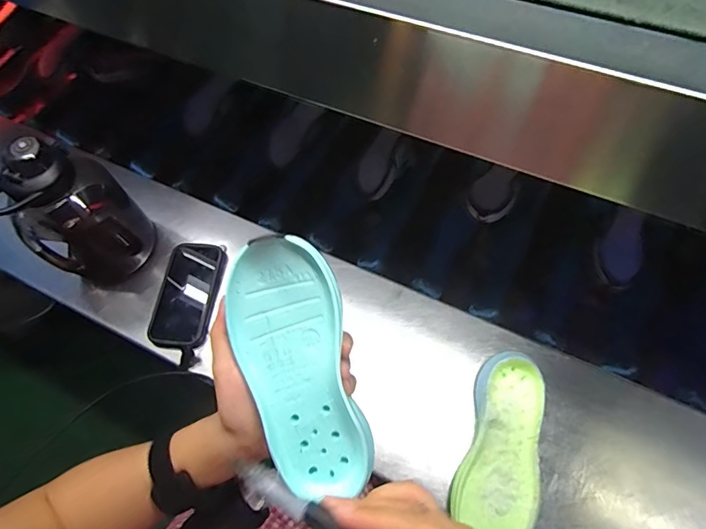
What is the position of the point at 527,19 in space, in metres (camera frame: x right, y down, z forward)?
(0.101, -0.141, 0.255)

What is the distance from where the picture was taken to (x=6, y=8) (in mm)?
1014

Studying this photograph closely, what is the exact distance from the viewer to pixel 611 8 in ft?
0.863

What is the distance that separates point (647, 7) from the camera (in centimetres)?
26.2

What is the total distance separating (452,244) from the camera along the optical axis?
0.745 meters

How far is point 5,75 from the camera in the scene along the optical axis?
3.338 ft

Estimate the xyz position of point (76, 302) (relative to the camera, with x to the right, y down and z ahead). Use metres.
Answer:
(-0.417, 0.057, 0.678)

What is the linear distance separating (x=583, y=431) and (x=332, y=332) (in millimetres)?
401

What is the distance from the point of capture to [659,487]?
1.701ft

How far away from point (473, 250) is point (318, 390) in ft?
1.585

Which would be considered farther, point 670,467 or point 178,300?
point 178,300

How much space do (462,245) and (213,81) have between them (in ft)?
1.818

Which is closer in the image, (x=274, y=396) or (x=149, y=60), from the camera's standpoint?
(x=274, y=396)

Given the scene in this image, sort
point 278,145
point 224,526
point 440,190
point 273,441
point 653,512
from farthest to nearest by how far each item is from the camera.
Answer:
point 278,145
point 440,190
point 653,512
point 224,526
point 273,441

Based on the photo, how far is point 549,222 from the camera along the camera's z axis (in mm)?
690

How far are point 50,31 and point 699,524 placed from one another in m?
1.457

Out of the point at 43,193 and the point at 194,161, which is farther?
the point at 194,161

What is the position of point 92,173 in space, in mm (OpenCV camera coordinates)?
(-376, -131, 647)

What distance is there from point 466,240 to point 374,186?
17.8 cm

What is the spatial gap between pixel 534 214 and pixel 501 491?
0.407 meters

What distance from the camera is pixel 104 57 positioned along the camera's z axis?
93.1cm

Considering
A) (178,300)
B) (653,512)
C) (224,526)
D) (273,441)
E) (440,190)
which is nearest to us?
(273,441)

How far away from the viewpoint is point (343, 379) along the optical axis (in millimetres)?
318
